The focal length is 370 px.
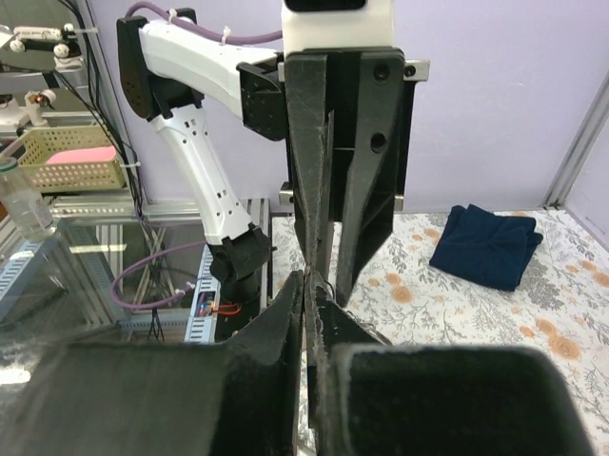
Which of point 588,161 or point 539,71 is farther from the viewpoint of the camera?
point 588,161

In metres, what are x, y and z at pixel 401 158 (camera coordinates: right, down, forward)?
(0.055, -0.044, 0.218)

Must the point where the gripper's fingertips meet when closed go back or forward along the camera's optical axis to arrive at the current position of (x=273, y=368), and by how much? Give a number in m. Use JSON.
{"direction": "back", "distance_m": 0.106}

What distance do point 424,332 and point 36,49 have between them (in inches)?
73.65

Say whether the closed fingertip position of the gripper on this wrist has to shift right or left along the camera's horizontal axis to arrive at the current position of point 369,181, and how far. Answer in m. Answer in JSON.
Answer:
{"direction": "right", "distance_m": 0.030}

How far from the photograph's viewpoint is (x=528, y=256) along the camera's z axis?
0.740m

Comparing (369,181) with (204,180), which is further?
(204,180)

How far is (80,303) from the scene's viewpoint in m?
0.660

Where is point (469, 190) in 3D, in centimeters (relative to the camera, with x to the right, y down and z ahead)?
(40.3, -10.4, 92.5)

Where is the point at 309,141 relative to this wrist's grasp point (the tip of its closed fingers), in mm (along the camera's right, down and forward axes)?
(2, -63, 32)

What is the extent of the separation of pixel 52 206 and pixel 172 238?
0.324 meters

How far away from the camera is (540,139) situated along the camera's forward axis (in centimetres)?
84.8

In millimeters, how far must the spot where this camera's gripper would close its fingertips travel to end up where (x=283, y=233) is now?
661

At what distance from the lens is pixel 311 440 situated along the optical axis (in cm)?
7.2

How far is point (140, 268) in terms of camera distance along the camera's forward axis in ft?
2.379

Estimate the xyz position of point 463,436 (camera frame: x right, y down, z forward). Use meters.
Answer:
(0.012, 0.016, 0.029)

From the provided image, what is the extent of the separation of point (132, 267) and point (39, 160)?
0.572m

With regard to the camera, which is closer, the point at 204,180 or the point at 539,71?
the point at 204,180

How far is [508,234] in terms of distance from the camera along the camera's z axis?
0.741 m

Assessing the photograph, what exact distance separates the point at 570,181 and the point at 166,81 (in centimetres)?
93.0

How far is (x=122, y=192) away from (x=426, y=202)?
761 millimetres

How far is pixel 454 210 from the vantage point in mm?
840

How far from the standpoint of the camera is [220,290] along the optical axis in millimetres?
653

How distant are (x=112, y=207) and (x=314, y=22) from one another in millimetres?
828

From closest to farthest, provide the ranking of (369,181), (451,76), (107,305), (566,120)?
(369,181)
(107,305)
(451,76)
(566,120)

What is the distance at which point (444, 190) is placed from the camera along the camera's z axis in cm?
92.0

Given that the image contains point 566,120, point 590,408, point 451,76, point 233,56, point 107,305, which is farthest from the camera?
point 566,120
